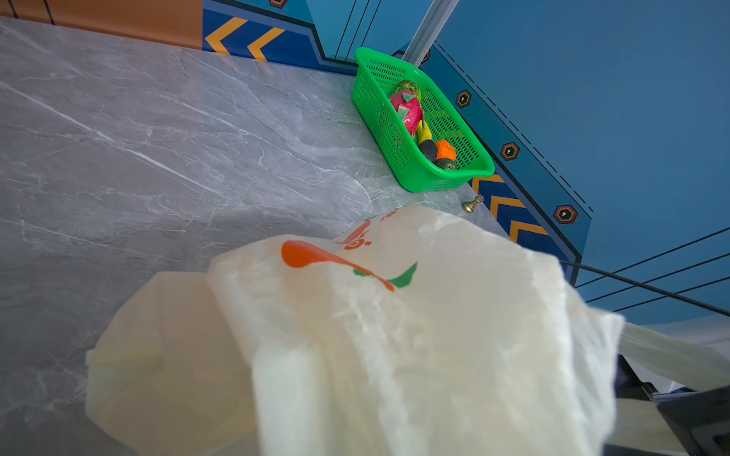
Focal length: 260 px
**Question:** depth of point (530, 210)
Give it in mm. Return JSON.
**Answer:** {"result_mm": 680}

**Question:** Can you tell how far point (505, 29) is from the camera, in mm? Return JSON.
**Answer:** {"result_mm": 644}

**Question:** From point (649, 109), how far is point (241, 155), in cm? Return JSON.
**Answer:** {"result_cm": 77.3}

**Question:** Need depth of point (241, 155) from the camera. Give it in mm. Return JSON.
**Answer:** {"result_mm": 401}

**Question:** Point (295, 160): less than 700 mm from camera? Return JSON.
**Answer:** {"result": true}

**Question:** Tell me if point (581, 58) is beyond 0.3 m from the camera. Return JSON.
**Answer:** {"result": true}

